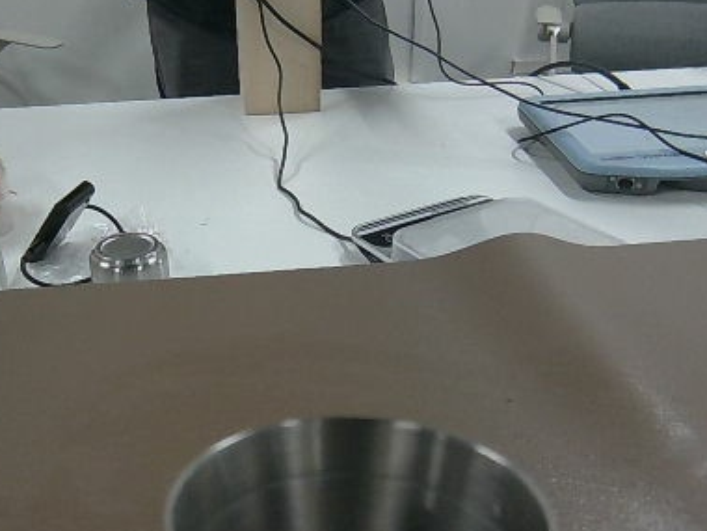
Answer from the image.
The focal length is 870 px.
Let me know whether pixel (278, 40) is farther from the camera than 670 millimeters. True or false? -> True.
Under 250 millimeters from the camera, pixel (278, 326)? True or false? -> False.
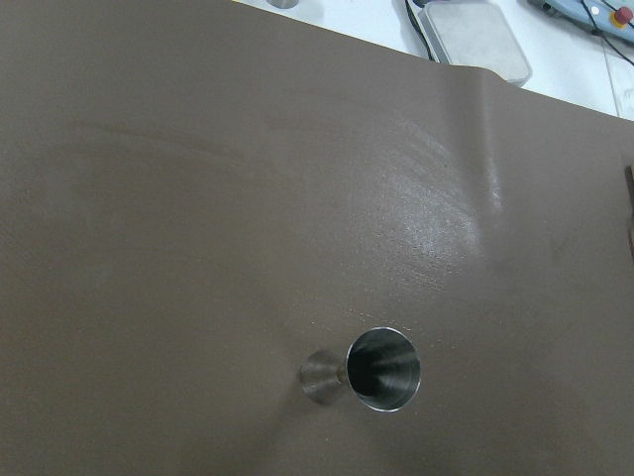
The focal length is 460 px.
Let me know whether pixel (427, 415) is farther from the camera than 510 millimeters. True or false? -> False.
Under 600 millimeters from the camera, pixel (409, 99)? True or false? -> True.
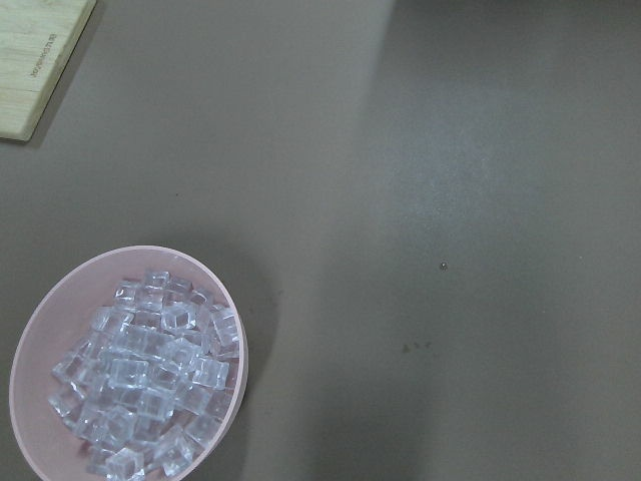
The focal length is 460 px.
Let me know whether pixel (490, 201) is farther from the camera than 300 millimeters. True or false? -> True.
Under 200 millimeters from the camera, pixel (508, 465)? True or false? -> False.
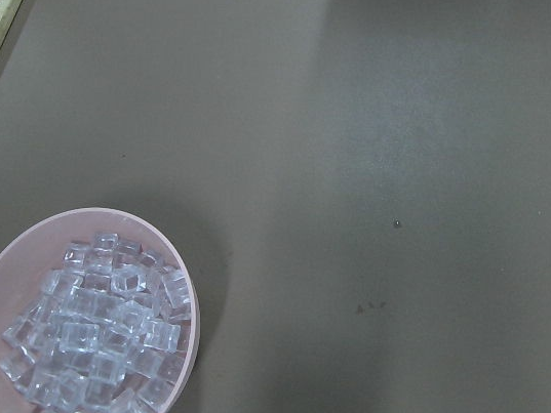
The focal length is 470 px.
Let me know whether pixel (291, 376) is farther from the camera than 200 millimeters. True or false? -> True.
Under 1000 millimeters from the camera, pixel (16, 172)? True or false? -> True.
